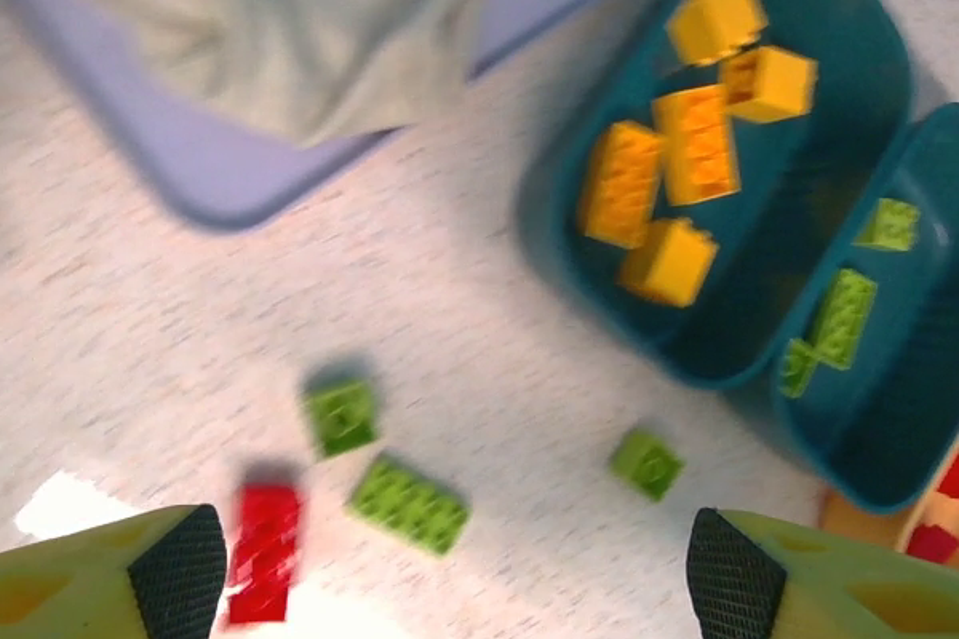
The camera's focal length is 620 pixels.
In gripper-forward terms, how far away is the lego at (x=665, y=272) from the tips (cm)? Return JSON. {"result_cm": 25.4}
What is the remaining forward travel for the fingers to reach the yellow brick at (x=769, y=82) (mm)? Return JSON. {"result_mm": 318}
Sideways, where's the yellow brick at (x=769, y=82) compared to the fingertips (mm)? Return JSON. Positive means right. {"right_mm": 181}
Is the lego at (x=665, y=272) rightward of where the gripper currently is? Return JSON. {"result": true}
